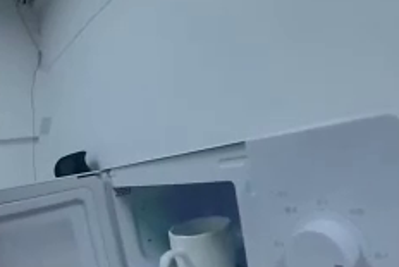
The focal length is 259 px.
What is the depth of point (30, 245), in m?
0.363
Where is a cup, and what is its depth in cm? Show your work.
Location: (200, 250)
Edges: (170, 248), (233, 248)
Span in pixels = 233 - 170 = 63 px
True span ≈ 9.1 cm
Depth = focal length × true span / span in pixels = 259 × 9.1 / 63 = 37.4 cm
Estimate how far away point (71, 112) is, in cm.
200.1
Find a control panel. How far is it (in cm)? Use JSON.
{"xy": [325, 228], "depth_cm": 12.3}
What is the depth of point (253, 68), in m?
0.978
